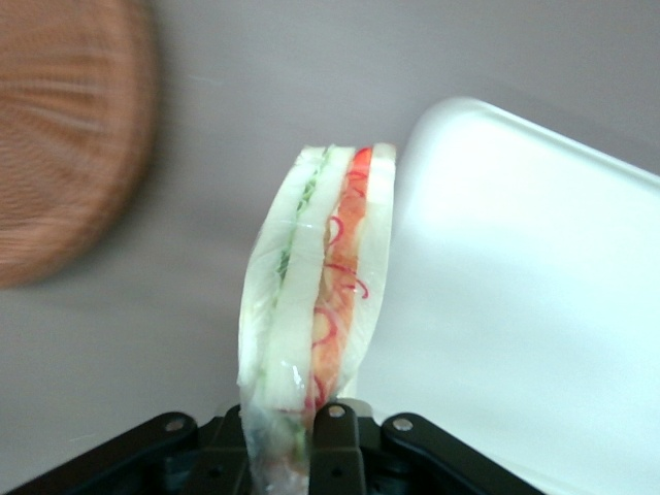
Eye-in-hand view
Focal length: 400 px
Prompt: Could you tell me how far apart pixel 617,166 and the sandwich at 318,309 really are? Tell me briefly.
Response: distance from pixel 617,166 to the sandwich at 318,309 is roughly 26.6 cm

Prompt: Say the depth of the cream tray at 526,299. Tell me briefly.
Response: The cream tray at 526,299 appears at a camera distance of 29.9 cm.

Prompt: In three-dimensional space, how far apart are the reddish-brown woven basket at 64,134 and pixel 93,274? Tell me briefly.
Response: Measured point to point, the reddish-brown woven basket at 64,134 and pixel 93,274 are 10.7 cm apart.

